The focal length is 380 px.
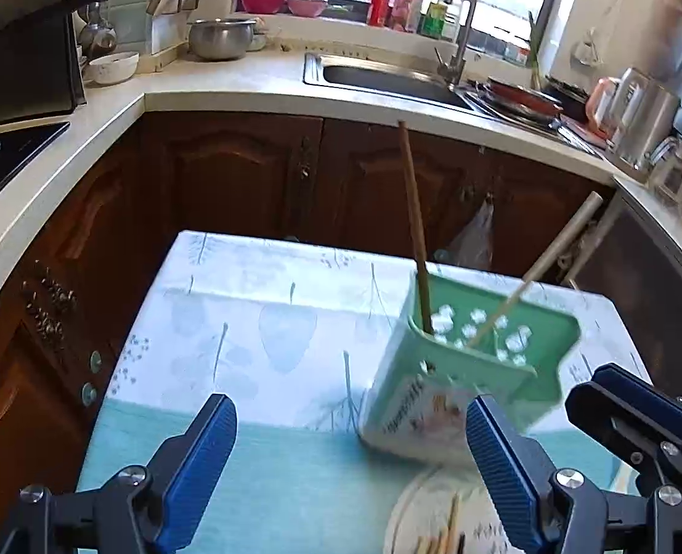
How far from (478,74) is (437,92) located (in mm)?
331

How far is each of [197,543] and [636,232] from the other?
37.46 inches

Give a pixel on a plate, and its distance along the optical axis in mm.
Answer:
(496, 539), 227 mm

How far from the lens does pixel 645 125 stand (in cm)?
69.9

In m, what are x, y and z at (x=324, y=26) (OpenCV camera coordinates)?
(-0.051, -0.770, 0.981)

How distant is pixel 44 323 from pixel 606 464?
0.648 metres

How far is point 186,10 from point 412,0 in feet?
2.225

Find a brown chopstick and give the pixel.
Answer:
(413, 219)

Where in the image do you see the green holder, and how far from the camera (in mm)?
(478, 373), 197 mm

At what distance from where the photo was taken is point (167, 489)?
0.069 metres

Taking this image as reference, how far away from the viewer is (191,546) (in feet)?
0.640

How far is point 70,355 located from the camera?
41.5cm

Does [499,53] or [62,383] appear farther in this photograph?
[499,53]

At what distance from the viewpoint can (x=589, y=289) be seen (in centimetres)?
83.1

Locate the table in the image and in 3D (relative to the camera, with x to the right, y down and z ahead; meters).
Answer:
(238, 329), at (-0.097, 0.049, 0.344)

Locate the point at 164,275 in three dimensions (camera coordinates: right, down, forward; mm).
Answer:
(-191, -4, 379)

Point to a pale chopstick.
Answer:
(564, 238)

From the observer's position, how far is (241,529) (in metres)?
0.213

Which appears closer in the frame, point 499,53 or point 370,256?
point 370,256

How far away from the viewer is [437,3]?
3.113 feet

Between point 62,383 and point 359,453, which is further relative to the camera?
point 62,383

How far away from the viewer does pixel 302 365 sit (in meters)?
0.327
